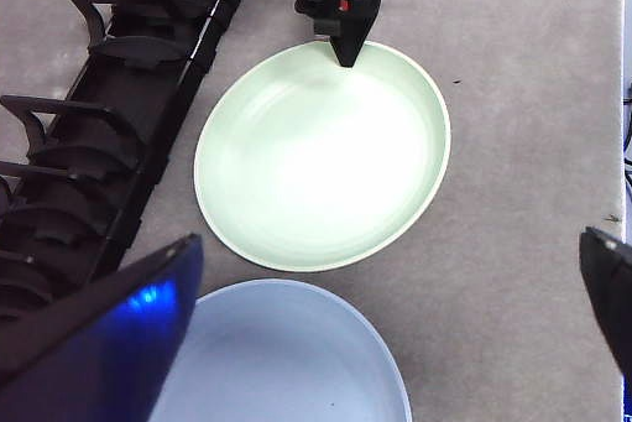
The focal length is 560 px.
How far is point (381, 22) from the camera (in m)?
0.513
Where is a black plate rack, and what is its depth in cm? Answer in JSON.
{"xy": [68, 218], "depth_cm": 43.4}
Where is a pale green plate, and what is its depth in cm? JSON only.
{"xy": [322, 160], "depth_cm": 44.7}
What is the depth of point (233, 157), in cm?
45.7
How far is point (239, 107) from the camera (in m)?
0.474
